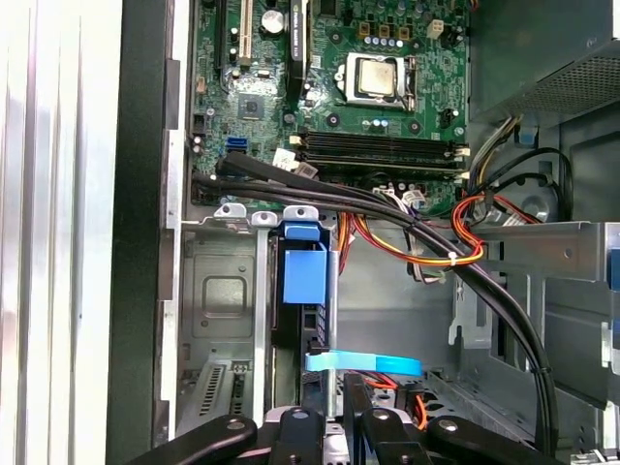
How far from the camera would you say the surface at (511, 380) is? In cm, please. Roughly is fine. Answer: The camera is 28 centimeters from the surface at (511, 380).
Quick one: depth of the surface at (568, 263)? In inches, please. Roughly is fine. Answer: Close to 9 inches.
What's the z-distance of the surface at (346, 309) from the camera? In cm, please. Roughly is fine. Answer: Close to 35 centimeters.
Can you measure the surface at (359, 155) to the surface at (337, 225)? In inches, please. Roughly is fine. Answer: Just about 3 inches.
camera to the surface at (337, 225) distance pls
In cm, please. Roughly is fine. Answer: Close to 28 centimeters.
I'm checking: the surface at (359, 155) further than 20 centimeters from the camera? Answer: Yep
